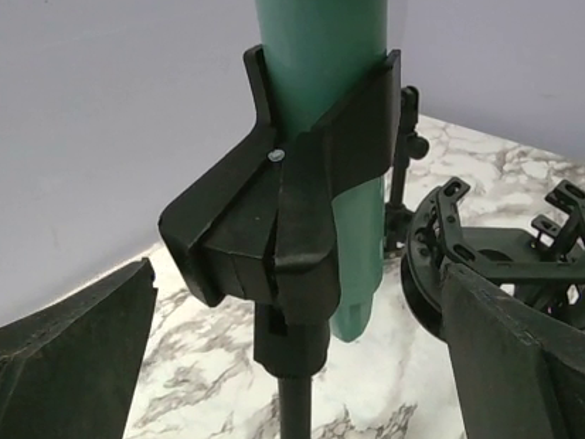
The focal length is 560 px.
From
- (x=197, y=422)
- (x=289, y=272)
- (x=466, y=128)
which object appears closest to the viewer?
(x=289, y=272)

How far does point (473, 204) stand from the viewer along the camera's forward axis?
0.710 meters

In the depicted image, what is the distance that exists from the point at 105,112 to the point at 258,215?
1.491 ft

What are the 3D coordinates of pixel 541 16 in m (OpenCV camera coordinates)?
(0.372, -0.303, 0.799)

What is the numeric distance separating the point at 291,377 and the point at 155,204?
490mm

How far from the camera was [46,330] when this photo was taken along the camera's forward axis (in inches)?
3.93

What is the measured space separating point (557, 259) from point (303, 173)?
21.2 centimetres

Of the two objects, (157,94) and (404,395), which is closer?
(404,395)

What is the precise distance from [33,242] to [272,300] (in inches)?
18.22

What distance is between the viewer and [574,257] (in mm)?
292

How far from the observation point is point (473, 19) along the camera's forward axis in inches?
34.06

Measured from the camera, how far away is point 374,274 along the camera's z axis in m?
0.206

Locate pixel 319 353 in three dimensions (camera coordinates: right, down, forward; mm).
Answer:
(8, 40, 167)

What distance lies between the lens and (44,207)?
0.519 meters

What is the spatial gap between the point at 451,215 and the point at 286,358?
0.134 meters

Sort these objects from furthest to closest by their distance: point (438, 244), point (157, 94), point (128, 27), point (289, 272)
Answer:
point (157, 94), point (128, 27), point (438, 244), point (289, 272)

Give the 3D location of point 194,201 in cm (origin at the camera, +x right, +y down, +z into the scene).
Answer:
(-2.2, -0.4, 12.7)

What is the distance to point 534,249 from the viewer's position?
0.306 m

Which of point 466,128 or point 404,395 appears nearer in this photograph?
point 404,395

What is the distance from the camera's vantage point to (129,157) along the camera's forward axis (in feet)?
1.892

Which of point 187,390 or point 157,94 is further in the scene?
point 157,94

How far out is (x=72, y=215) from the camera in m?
0.547

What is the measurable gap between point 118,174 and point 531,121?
0.650 metres
